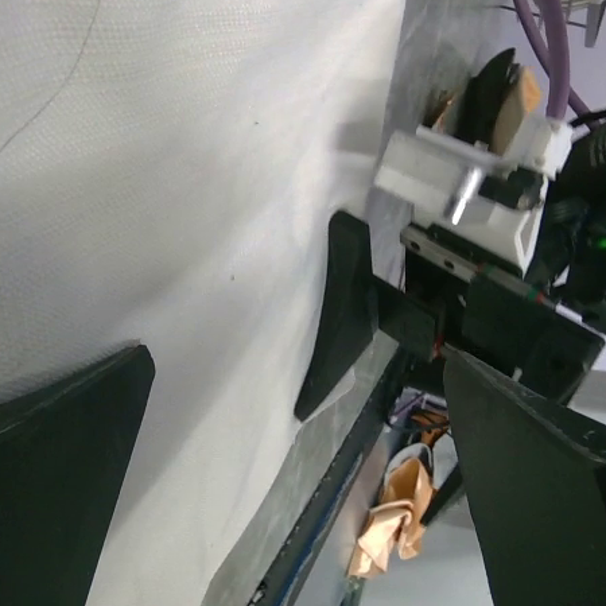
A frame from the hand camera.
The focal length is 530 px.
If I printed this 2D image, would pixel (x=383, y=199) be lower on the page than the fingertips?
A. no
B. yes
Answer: A.
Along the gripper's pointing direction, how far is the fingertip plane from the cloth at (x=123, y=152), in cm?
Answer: 2.2 centimetres
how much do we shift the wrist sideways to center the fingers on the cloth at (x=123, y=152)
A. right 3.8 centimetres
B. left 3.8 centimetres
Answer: B.
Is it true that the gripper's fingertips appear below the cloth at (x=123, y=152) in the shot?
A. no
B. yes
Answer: B.
